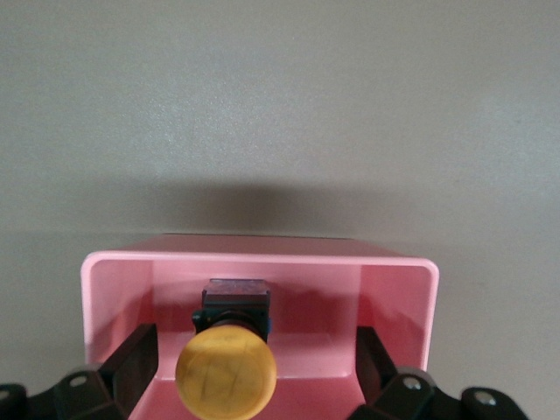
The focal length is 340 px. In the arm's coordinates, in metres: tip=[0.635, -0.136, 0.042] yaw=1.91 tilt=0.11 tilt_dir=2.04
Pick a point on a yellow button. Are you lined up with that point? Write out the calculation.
Yellow button: at (226, 367)
Where the gripper would land: (259, 334)
Offset right in the image ≈ -0.014 m
Offset up in the image ≈ 0.007 m (measured in the arm's xy plane; from this camera angle, the point appears below the landing spot)
Image right, in the arm's axes = (cos(yaw), sin(yaw)) = (cos(1.91), sin(1.91)) = (-0.333, 0.943)
Image up, in the arm's axes = (-sin(yaw), cos(yaw)) = (-0.943, -0.333)
Move = offset right × image right + offset up × image up = -0.014 × (-0.333, 0.943) + 0.007 × (-0.943, -0.333) = (-0.002, -0.016) m
Goal = tip + move = (0.635, -0.136) + (-0.002, -0.016) = (0.633, -0.152) m
Length of the move = √((-0.002)² + (-0.016)²) = 0.016 m
Lined up (within 0.02 m)? 0.016 < 0.02, so yes
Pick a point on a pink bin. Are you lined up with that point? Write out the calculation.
Pink bin: at (333, 286)
Where the gripper would land: (259, 334)
Offset right in the image ≈ 0.050 m
Offset up in the image ≈ 0.006 m
Image right, in the arm's axes = (cos(yaw), sin(yaw)) = (cos(1.91), sin(1.91)) = (-0.333, 0.943)
Image up, in the arm's axes = (-sin(yaw), cos(yaw)) = (-0.943, -0.333)
Move = offset right × image right + offset up × image up = 0.050 × (-0.333, 0.943) + 0.006 × (-0.943, -0.333) = (-0.022, 0.045) m
Goal = tip + move = (0.635, -0.136) + (-0.022, 0.045) = (0.613, -0.091) m
Length of the move = √((-0.022)² + 0.045²) = 0.050 m
Lined up (within 0.02 m)? 0.050 ≥ 0.02, so no
